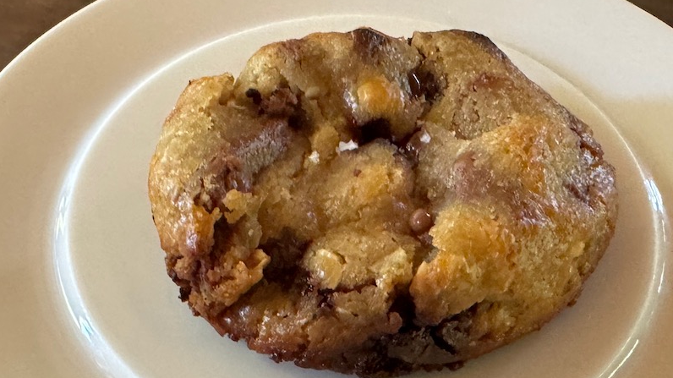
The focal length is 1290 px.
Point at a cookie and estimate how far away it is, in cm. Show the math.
Location: (377, 199)
Edges: (152, 196), (613, 207)
Size in pixels = sqrt((613 - 152)^2 + (207 - 196)^2) = 461 px
Physical size: about 8.4 cm
Depth = focal length * physical size / size in pixels = 1290 * 8.4 / 461 = 23.5 cm
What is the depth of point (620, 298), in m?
0.243
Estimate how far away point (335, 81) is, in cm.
24.8
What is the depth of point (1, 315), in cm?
23.8
